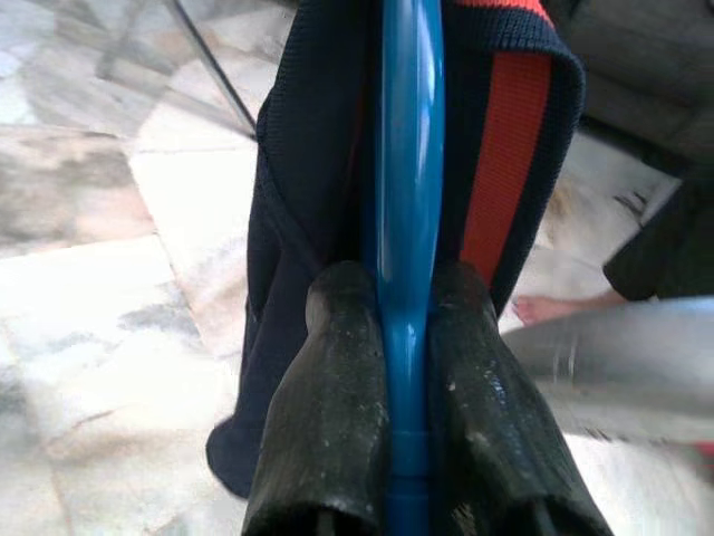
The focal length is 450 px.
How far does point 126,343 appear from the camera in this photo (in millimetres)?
769

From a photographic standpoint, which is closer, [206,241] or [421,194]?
[421,194]

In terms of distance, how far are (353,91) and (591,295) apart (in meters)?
1.156

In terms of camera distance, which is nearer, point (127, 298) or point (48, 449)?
point (48, 449)

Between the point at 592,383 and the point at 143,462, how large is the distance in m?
0.666

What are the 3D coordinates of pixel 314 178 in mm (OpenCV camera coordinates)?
(-11, -23, 109)

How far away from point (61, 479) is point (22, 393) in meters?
0.152

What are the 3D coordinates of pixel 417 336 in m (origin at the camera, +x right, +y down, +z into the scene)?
(0.010, 0.011, 0.072)

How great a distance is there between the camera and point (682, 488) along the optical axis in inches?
36.58

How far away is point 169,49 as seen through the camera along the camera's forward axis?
1.147 meters

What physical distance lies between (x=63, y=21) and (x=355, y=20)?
139.8 cm

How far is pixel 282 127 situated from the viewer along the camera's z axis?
10.7cm

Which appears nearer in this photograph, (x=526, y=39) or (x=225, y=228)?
(x=526, y=39)

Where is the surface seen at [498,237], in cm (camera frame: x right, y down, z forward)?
(3.3, -0.8, 10.5)

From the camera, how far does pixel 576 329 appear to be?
12.77 inches

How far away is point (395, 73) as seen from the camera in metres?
0.069

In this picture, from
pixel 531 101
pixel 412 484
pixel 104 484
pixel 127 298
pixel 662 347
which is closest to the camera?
pixel 412 484

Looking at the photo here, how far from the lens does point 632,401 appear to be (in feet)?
0.933

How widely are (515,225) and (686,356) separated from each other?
0.734 feet

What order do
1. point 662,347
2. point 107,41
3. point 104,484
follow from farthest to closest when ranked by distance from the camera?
1. point 107,41
2. point 104,484
3. point 662,347

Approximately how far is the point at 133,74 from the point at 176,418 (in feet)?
2.766

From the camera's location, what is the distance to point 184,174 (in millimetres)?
970

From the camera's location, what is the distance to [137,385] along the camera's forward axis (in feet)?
2.426
